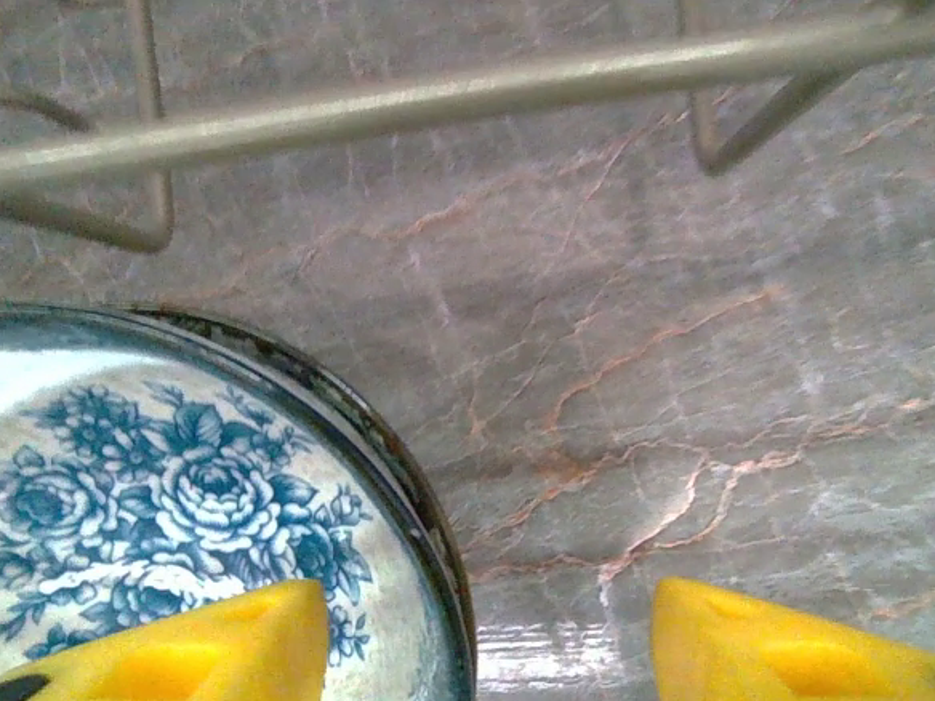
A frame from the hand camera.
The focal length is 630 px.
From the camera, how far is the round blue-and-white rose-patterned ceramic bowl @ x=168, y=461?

13.0 cm.

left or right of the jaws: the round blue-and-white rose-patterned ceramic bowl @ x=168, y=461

Left.

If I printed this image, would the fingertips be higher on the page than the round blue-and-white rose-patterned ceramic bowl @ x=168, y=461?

No.

